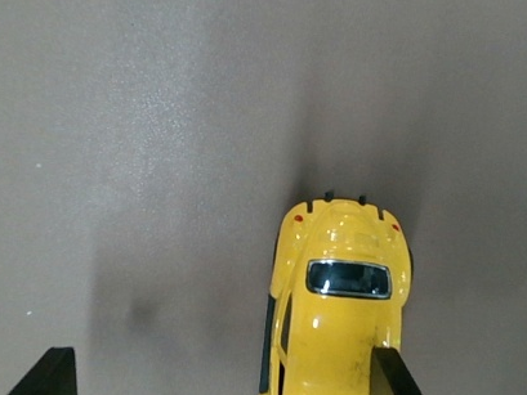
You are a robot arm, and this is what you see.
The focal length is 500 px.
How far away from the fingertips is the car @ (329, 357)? Around 36 mm.
